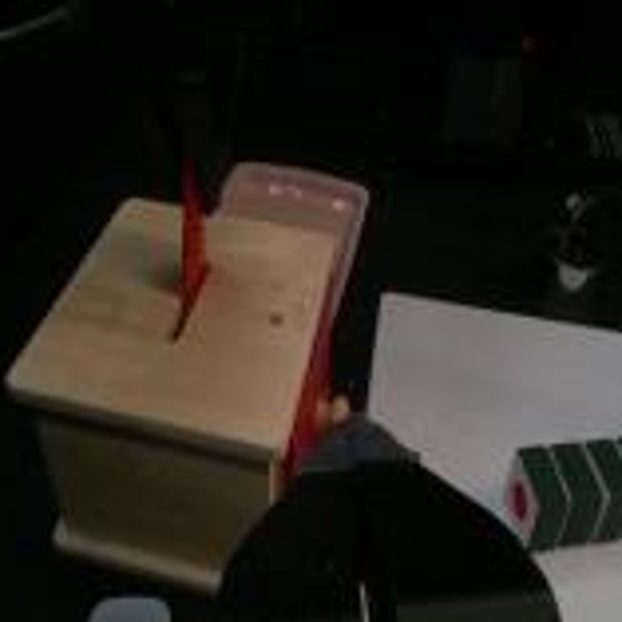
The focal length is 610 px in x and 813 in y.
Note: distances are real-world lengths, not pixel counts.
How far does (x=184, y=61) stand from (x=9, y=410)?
0.911ft

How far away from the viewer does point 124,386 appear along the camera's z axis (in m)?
0.316

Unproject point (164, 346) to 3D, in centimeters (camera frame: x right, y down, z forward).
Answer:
(-7.9, 1.5, 33.3)

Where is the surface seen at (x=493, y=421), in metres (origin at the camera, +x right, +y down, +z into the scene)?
(0.138, 0.063, 0.455)

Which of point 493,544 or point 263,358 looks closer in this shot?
point 493,544

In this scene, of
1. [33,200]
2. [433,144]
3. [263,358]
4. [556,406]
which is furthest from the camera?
[433,144]

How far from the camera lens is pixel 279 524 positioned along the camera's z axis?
0.096m

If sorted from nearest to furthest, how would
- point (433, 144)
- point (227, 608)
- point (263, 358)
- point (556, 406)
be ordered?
point (227, 608) < point (263, 358) < point (556, 406) < point (433, 144)

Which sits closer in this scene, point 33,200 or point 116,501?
point 116,501

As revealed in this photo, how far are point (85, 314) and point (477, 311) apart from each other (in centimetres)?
33.4

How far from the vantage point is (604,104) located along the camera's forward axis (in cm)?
76.2

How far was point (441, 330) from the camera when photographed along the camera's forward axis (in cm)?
51.9

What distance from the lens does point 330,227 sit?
60.5 cm

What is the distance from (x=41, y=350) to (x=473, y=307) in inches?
14.07

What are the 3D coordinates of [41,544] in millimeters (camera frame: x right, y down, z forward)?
(-169, 110, 381)

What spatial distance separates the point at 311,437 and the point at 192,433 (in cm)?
9.4

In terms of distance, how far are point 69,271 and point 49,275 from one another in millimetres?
17

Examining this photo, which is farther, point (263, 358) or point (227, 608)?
point (263, 358)

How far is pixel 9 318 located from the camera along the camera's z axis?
51.3 cm

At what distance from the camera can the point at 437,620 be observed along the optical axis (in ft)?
0.256

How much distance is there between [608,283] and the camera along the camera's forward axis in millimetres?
575

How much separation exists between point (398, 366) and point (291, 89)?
1.353ft

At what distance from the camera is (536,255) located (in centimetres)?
60.1
